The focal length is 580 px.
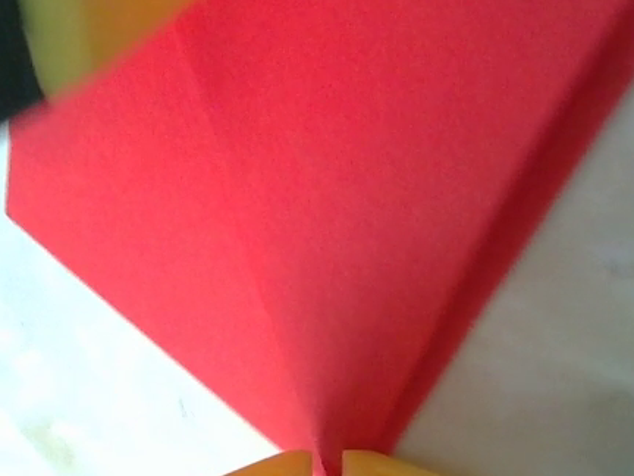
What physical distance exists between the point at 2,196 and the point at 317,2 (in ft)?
0.300

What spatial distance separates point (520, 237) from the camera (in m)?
0.068

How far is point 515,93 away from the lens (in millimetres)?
63

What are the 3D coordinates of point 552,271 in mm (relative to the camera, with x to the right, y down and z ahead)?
(27, 4, 67)

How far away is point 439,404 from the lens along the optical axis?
8.0 centimetres

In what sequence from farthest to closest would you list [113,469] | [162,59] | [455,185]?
[113,469] → [162,59] → [455,185]

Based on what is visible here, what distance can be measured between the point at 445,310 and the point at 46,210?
88mm

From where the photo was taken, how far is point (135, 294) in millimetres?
112

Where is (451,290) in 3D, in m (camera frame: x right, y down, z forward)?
(0.017, 0.007, 0.074)

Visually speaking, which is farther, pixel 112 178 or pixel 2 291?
pixel 2 291

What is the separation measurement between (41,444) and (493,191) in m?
0.140

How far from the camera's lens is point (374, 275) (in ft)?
0.263

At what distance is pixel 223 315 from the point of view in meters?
0.099

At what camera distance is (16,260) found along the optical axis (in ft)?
0.437

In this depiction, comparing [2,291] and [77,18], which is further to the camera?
[2,291]

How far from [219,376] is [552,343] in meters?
0.060

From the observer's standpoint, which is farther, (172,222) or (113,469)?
(113,469)

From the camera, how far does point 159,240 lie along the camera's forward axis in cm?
10.4

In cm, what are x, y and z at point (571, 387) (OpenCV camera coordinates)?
(3.1, 1.8, 6.9)

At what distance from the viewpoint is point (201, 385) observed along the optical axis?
10.8cm

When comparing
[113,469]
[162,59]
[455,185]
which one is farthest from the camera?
[113,469]
